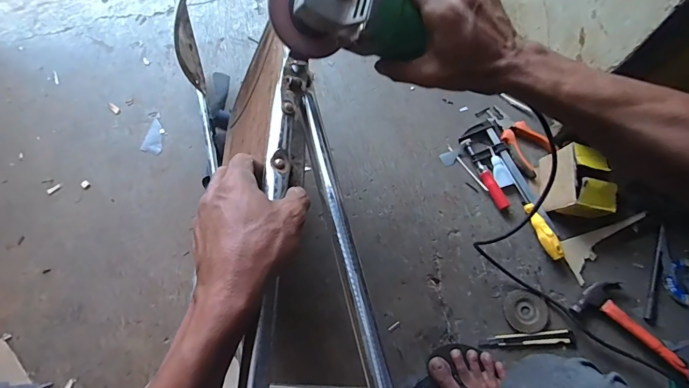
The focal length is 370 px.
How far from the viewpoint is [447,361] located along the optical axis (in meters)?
0.614

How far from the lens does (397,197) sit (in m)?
0.717

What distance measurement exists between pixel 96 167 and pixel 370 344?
73.1 cm

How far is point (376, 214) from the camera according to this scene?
708mm

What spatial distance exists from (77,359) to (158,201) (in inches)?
12.10

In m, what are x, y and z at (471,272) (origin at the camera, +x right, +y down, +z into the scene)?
(0.233, 0.143, 0.671)

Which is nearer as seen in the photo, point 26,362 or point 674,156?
point 674,156

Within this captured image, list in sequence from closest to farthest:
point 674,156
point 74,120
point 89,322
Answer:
1. point 674,156
2. point 89,322
3. point 74,120

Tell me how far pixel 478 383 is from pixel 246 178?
20.59 inches

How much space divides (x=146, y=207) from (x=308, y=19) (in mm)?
558

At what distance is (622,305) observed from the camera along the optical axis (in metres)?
0.651

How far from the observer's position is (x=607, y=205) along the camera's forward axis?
0.635 metres

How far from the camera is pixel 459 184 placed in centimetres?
71.8

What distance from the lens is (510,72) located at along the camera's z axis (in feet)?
1.118

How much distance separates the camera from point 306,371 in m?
0.605

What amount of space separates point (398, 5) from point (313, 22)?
8.1 cm

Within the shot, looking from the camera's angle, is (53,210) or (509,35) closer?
(509,35)

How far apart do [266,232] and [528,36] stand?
0.685 meters

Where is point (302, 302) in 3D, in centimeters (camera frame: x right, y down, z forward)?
(-7.1, 18.6, 62.8)

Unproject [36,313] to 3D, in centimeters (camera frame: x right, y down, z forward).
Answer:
(-56.7, 21.9, 67.4)

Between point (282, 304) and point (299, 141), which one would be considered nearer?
point (299, 141)

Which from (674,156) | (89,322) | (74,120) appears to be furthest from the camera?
(74,120)

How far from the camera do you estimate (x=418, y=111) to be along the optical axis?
2.539 ft
